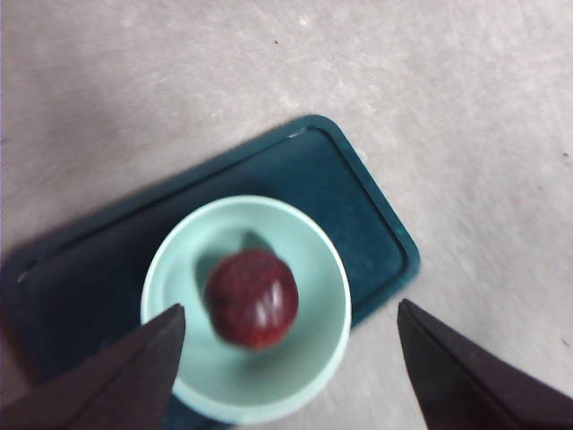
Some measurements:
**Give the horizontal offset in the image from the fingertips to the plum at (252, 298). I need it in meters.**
Left 0.025m

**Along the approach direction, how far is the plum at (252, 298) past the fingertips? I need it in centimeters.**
10.0cm

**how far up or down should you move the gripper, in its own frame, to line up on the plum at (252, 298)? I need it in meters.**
Down 0.058m

